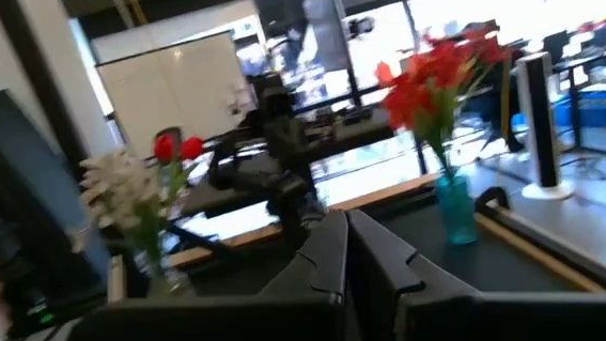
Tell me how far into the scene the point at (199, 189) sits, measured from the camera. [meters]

1.275 m

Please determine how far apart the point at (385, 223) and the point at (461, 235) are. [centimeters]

18.5 cm

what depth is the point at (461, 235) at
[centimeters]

59.0 cm

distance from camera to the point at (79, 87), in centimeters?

303.3 cm

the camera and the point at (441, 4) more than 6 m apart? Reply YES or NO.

NO

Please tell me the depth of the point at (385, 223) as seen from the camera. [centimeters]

74.9 cm

